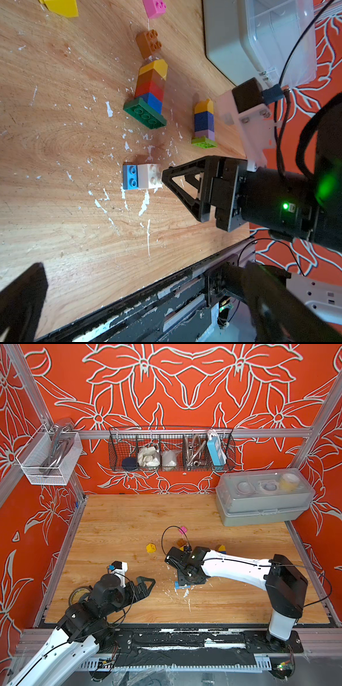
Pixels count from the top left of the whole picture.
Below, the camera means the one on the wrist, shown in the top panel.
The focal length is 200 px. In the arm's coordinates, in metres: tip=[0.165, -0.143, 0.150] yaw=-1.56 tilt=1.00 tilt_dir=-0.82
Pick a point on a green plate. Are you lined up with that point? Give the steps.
Green plate: pixel (144, 114)
Where the gripper would land if lowered vertically: (32, 231)
Offset right in the image ≈ 0.132 m
Offset up in the image ≈ 0.137 m
Image right, in the arm's axes = (cos(yaw), sin(yaw)) = (cos(-1.56), sin(-1.56)) = (0.011, -1.000)
Image up, in the arm's axes = (-sin(yaw), cos(yaw)) = (1.000, 0.011)
Move = offset right × image right + offset up × image up = 0.132 × (0.011, -1.000) + 0.137 × (1.000, 0.011) = (0.138, -0.130) m
New position = tip + move = (0.165, -0.143) + (0.138, -0.130) = (0.303, -0.273) m
Length of the move = √(0.138² + (-0.130)²) = 0.190 m
Lined up (within 0.02 m)? 0.190 ≥ 0.02, so no
